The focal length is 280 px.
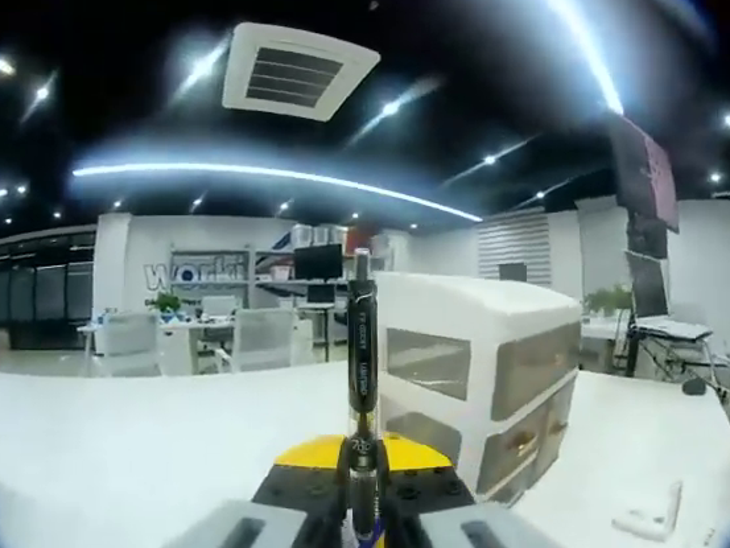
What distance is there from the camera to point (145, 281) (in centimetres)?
373.4

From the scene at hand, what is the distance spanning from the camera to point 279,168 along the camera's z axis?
345.6cm

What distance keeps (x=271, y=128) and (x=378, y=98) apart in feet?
3.83

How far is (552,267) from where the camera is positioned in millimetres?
4181

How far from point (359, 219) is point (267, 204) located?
194.0 cm

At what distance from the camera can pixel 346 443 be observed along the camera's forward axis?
9.6 cm

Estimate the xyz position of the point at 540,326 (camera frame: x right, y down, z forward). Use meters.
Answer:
(0.144, 0.039, 0.192)

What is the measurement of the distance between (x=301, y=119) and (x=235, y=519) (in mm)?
3037

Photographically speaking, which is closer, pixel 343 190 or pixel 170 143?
pixel 170 143

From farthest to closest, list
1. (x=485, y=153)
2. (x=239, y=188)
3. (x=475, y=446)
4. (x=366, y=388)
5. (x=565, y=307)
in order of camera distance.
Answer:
(x=239, y=188)
(x=485, y=153)
(x=565, y=307)
(x=475, y=446)
(x=366, y=388)

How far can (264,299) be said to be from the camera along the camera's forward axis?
4.75 m

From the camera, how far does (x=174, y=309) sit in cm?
235.5

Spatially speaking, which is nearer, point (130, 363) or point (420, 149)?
point (130, 363)

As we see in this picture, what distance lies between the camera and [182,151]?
8.557 feet

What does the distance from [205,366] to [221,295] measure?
1.85 metres

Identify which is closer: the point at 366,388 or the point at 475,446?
the point at 366,388

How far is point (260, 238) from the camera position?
5.05 m

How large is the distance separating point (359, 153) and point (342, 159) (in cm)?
24.2

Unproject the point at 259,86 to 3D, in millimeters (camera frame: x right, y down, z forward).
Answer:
(-748, -1385, 1582)

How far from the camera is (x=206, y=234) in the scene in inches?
176.75

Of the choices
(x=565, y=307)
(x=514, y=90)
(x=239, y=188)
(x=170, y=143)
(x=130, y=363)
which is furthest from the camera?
(x=239, y=188)

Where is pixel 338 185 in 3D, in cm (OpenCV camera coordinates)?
(-41.5, -141.4, 427.8)

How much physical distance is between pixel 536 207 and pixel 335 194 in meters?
3.70
